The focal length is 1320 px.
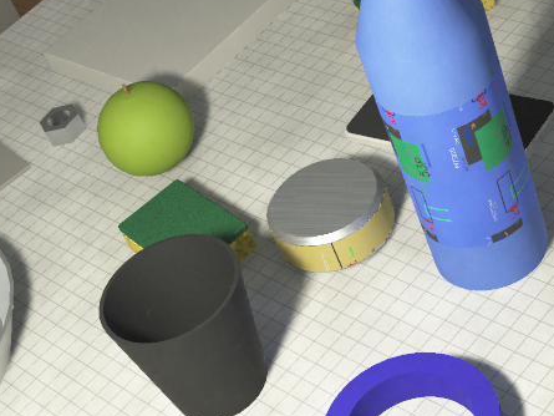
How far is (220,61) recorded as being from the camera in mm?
1120

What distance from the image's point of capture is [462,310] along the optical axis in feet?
2.752

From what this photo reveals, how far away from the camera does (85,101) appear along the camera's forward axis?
1159 mm

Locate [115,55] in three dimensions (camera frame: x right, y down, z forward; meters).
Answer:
(-0.142, -0.134, 1.157)

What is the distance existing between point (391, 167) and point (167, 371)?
25.7 centimetres

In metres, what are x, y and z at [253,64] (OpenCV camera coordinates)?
(-0.020, -0.122, 1.115)

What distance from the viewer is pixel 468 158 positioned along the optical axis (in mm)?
771

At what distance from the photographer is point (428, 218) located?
81.9 centimetres

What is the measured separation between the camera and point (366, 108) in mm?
1006

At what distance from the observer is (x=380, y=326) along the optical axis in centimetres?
85.2

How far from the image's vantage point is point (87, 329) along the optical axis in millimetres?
943

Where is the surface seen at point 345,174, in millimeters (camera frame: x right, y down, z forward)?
(48, -23, 917)

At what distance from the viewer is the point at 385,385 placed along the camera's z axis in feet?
2.591
